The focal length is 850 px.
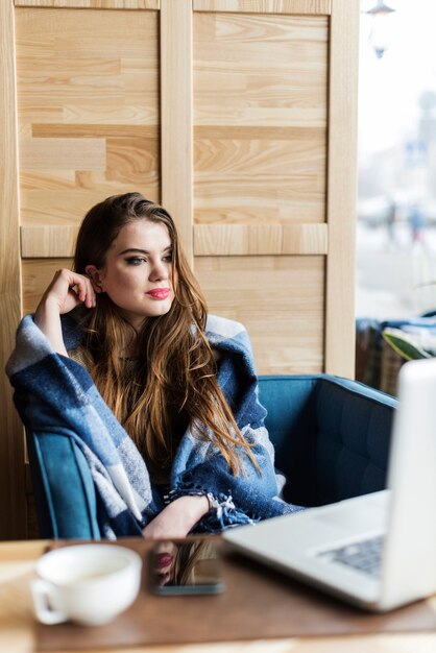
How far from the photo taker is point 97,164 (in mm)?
2268

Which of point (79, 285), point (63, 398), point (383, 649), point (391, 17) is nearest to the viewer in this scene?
point (383, 649)

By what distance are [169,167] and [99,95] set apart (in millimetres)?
263

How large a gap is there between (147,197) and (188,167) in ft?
0.45

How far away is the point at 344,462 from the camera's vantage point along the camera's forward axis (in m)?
2.08

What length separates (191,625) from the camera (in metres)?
0.89

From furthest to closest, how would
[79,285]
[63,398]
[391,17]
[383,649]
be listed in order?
[391,17] > [79,285] > [63,398] > [383,649]

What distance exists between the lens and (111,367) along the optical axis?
200 cm

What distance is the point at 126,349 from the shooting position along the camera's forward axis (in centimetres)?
207

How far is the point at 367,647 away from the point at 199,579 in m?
0.22

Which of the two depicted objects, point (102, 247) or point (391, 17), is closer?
point (102, 247)

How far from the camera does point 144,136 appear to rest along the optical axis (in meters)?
2.28

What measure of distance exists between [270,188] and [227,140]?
0.58 ft

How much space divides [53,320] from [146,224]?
32 centimetres

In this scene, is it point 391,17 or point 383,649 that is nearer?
point 383,649

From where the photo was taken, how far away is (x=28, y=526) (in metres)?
2.29

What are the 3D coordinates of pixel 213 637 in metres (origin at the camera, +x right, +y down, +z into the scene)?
(0.00, 0.32, 0.87)

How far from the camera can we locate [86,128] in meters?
2.25

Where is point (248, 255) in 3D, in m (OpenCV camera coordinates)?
(0.09, -0.20, 2.35)

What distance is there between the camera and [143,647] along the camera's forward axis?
86cm

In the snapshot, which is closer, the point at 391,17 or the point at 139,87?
the point at 139,87

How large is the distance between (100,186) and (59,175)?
0.36ft

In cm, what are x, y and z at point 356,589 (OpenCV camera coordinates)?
(15, 29, 92)
